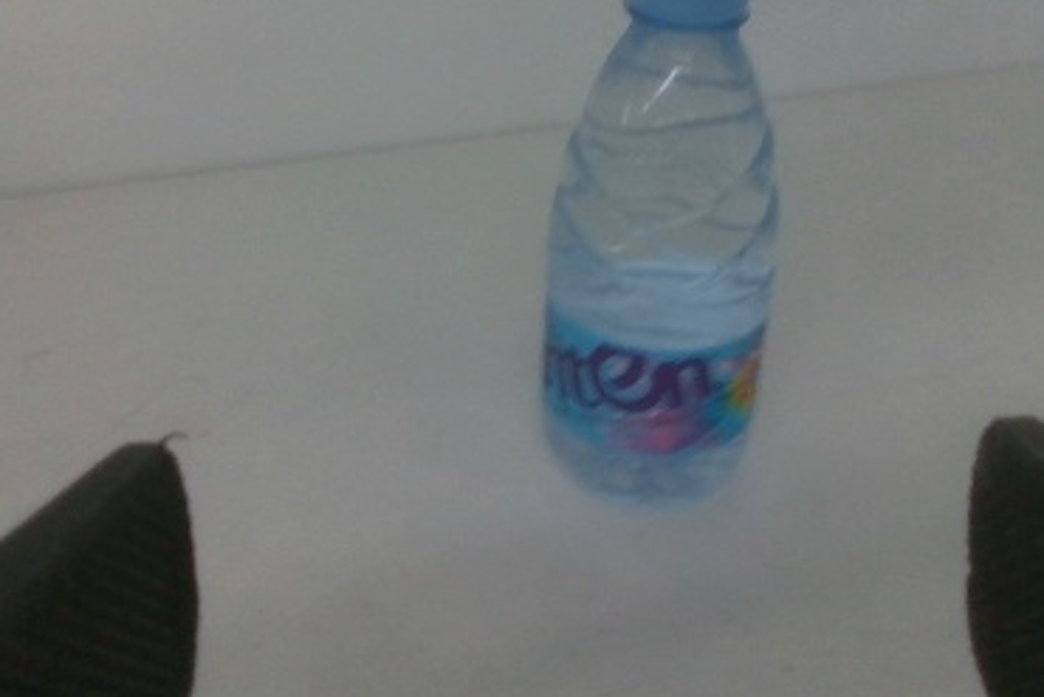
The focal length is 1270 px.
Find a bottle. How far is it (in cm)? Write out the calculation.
Pixel: (664, 213)
Endpoints: (553, 213), (775, 226)
Size in pixels = sqrt((775 - 553)**2 + (226 - 213)**2) = 222 px
True size ~ 6.1 cm
Distance from the camera = focal length * true size / size in pixels = 1270 * 6.1 / 222 = 34.9 cm
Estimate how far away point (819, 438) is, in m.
0.411
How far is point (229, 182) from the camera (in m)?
0.548
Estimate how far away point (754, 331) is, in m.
0.357
